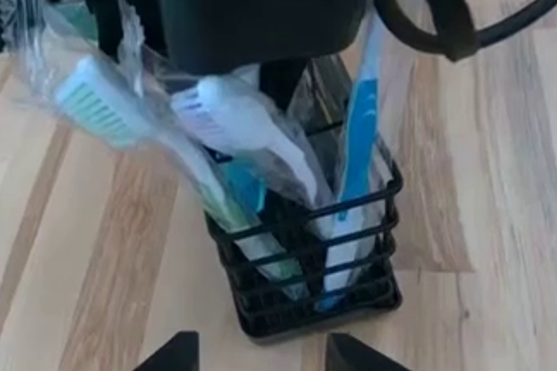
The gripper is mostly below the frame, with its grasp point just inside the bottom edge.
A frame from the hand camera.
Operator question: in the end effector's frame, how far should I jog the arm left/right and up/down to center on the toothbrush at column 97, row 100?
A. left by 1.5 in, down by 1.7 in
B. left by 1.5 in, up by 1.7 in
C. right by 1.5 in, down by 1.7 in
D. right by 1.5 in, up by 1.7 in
B.

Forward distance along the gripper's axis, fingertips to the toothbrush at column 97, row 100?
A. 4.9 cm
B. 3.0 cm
A.

